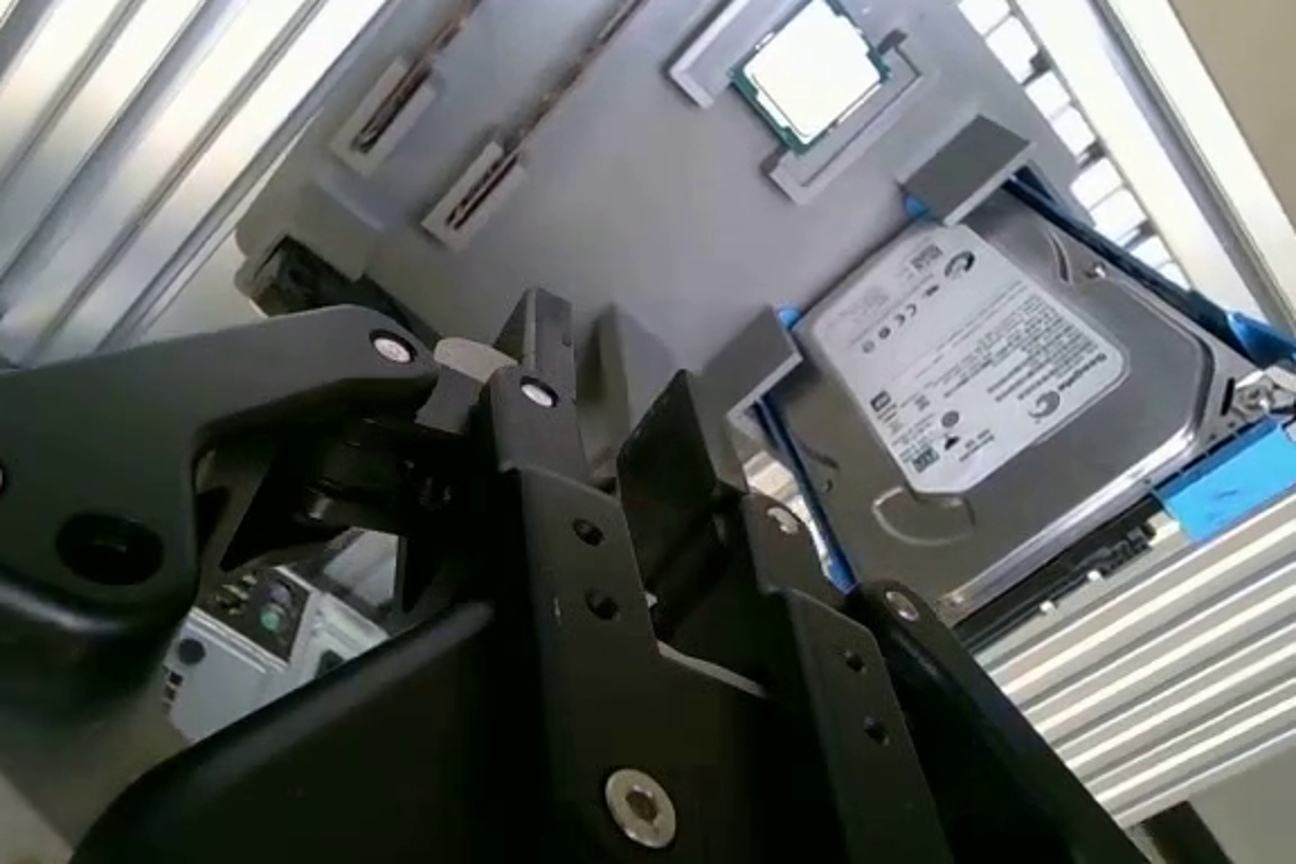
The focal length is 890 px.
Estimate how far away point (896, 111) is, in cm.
28.2
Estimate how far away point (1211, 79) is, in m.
0.298
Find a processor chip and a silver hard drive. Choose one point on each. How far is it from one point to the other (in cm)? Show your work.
Processor chip: pixel (813, 73), depth: about 27.3 cm
Silver hard drive: pixel (997, 394), depth: about 23.1 cm
Difference in the image plane: about 10.6 cm
Depth difference = 27.3 - 23.1 = 4.2 cm
Straight-line distance = sqrt(difference in the image plane^2 + depth difference^2) = sqrt(10.6^2 + 4.2^2) = 11.4 cm
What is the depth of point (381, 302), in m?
0.285
